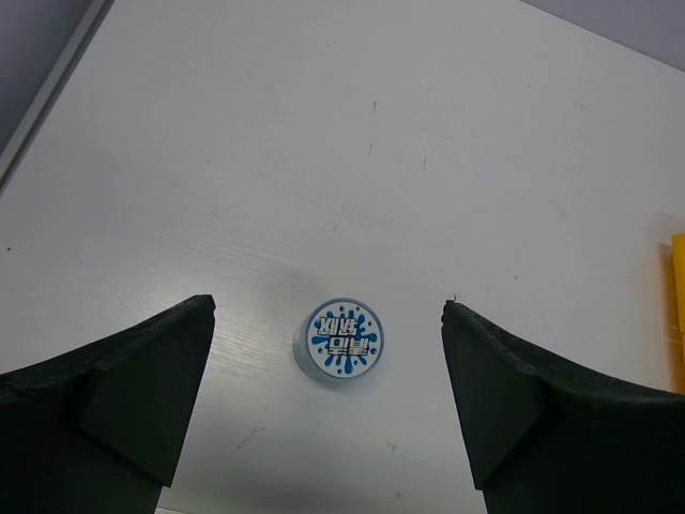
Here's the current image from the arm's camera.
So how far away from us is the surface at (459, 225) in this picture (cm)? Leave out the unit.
45.9
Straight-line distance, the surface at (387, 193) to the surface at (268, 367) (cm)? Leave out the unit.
21.6
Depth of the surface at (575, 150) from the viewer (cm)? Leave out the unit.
53.2
